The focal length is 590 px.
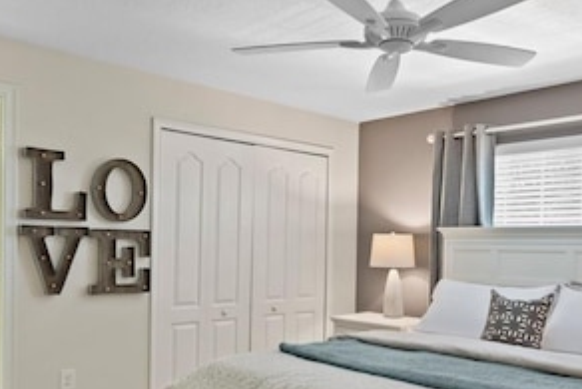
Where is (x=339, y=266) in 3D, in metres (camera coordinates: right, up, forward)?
(0.46, -0.65, 5.27)

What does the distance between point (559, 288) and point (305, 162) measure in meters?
2.42

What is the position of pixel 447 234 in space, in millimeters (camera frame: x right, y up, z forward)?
(1179, -300, 4282)

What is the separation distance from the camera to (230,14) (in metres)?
3.12

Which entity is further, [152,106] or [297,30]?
[152,106]

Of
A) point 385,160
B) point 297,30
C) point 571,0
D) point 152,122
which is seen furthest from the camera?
point 385,160

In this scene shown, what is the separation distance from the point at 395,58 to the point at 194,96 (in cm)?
215

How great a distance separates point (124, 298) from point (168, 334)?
0.41m

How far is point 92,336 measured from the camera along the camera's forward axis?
3.96 metres

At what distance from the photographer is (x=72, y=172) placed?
156 inches

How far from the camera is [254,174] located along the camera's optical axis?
4.77 meters

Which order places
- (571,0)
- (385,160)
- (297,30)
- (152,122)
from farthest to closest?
(385,160), (152,122), (297,30), (571,0)

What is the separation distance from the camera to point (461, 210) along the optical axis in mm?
4279

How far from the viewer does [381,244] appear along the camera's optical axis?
181 inches

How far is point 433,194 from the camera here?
4.56m

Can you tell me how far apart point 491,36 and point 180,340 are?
2887mm

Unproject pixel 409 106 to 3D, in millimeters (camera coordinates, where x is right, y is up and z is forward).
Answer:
(985, 705, 4791)

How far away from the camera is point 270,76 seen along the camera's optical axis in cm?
418

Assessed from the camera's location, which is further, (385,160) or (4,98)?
(385,160)

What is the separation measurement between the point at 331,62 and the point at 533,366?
2204mm

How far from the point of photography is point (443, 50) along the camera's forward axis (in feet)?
8.42

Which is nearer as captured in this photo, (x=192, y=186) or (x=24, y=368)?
(x=24, y=368)

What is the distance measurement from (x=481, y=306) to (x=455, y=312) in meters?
0.17
